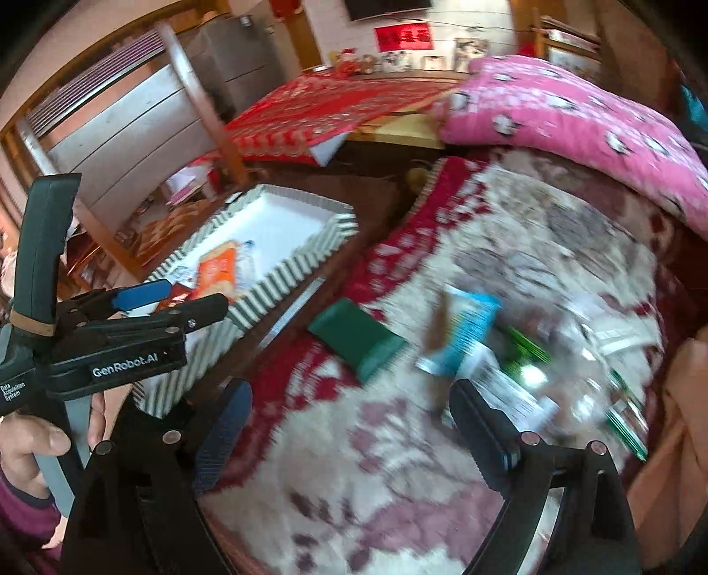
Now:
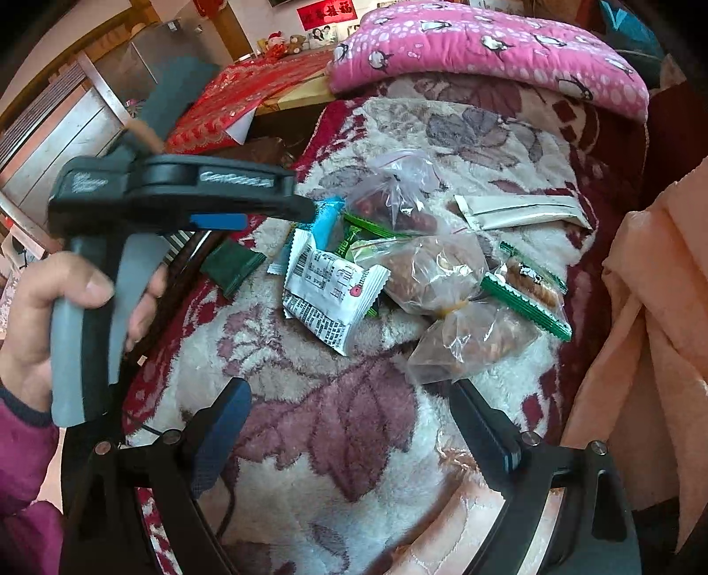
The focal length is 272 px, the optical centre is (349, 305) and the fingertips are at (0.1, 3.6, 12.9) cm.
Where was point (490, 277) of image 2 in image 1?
[611, 411]
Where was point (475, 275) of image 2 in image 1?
[603, 409]
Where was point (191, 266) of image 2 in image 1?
[296, 322]
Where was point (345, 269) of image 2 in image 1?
[528, 401]
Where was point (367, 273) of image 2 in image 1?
[542, 406]
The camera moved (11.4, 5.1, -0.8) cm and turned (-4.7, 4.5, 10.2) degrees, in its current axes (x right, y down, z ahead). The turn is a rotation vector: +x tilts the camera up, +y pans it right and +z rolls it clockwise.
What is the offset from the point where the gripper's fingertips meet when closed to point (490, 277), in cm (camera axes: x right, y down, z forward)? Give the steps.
In image 1: (611, 411)
Lens distortion: too large to triangulate
Depth by eye ≈ 14.2 cm
Right of the camera ≈ 8.2 cm
Down from the camera ≈ -1.6 cm
From the fingertips = (right, down, depth) - fingertips = (8.2, -1.6, 14.2) - (0.1, 3.6, 12.9) = (8.1, -5.2, 1.3) cm
Between the fingers? no
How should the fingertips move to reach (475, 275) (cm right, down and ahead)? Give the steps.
In image 1: (603, 409)
Lens distortion: too large to triangulate
Depth by eye ≈ 14.6 cm
Right of the camera ≈ 7.4 cm
Down from the camera ≈ -1.7 cm
From the fingertips = (right, down, depth) - fingertips = (7.4, -1.7, 14.6) - (0.1, 3.6, 12.9) = (7.3, -5.3, 1.7) cm
Between the fingers? no
